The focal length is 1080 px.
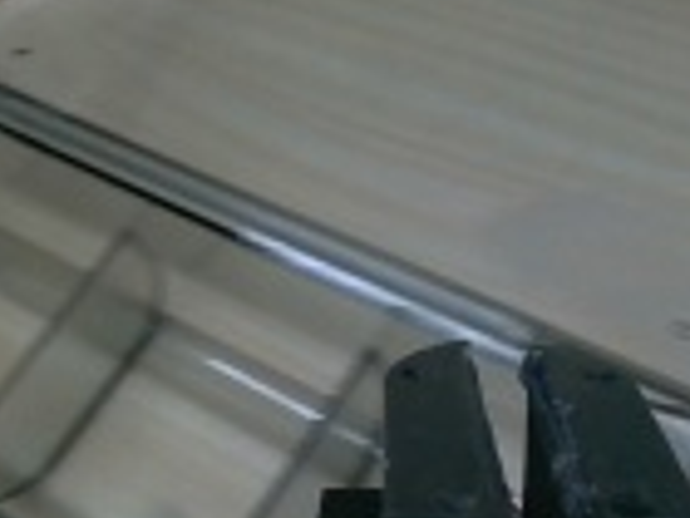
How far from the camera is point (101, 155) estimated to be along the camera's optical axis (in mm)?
198

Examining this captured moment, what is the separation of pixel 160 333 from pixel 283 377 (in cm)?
3.1

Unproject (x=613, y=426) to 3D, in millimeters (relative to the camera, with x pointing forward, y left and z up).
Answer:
(89, -23, -14)

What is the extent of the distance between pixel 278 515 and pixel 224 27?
0.131m

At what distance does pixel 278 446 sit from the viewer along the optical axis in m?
0.206

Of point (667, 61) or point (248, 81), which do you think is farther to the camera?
point (248, 81)

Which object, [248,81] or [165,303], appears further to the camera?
[248,81]

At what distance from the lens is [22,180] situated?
0.863ft

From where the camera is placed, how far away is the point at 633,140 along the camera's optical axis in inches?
8.84

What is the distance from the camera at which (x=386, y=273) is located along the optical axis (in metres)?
0.167

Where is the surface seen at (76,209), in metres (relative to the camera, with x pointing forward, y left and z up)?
(0.252, 0.061, 0.011)

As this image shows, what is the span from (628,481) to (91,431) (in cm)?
15.9

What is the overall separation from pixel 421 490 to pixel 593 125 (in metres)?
0.163

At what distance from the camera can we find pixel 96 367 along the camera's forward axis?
8.98 inches

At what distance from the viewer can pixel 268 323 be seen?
22.2 cm

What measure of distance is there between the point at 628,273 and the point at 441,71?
0.228 feet

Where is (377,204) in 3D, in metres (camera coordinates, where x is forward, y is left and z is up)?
(0.233, -0.007, 0.011)

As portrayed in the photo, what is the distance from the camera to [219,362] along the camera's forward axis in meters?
0.220

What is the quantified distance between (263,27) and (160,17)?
30 mm

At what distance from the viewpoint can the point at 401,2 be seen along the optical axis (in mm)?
264
